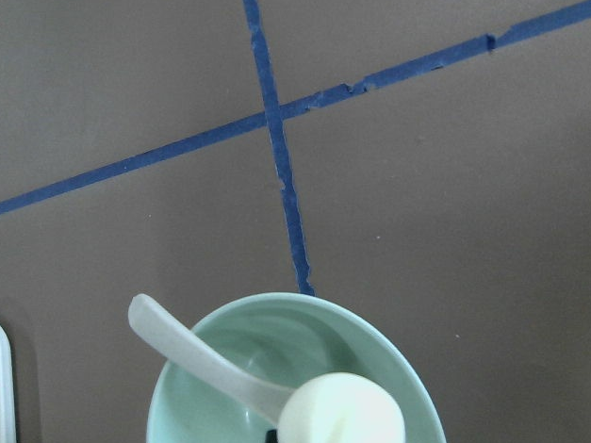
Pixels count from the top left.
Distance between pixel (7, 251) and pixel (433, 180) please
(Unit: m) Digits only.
0.317
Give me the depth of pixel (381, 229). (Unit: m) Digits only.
0.244
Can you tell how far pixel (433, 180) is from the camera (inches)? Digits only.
9.3
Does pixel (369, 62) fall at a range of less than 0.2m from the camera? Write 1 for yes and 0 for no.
0
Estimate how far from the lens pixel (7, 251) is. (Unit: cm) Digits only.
33.5
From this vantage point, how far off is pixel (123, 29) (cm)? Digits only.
32.2
